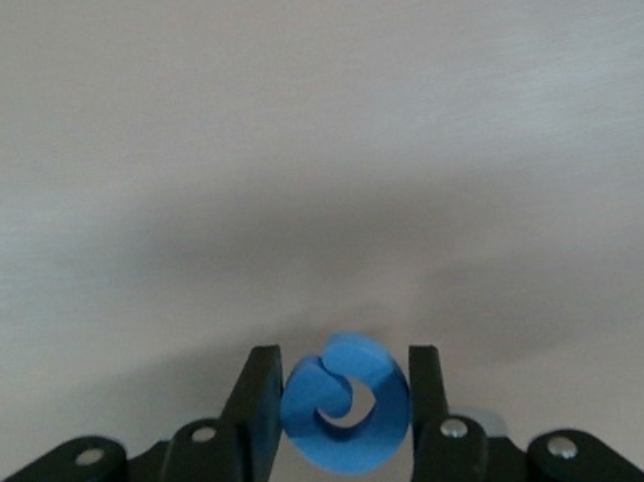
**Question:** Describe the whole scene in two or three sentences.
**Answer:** Two black gripper fingers reach in from the bottom of the photo, with a curly blue piece shaped like a letter or number between them. Behind them is a plain, smooth grey surface with soft shadows and faint reflections. Nothing else stands out in view.

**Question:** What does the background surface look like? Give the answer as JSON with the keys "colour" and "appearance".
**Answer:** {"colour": "grey", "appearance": "plain and smooth, with soft shadows and a faint sheen"}

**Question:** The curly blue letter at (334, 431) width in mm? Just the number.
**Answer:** 31

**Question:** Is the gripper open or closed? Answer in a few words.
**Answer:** Partly open, closed around an object

